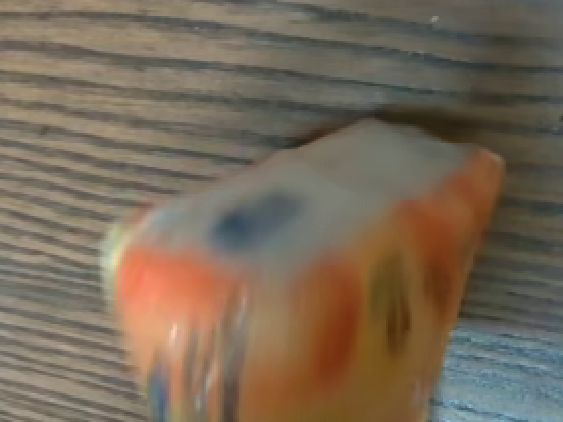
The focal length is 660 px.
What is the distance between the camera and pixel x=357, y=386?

80mm

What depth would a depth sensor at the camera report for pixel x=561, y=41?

104mm

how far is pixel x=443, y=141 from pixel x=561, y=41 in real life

23mm

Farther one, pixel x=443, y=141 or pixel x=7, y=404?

Pixel x=7, y=404

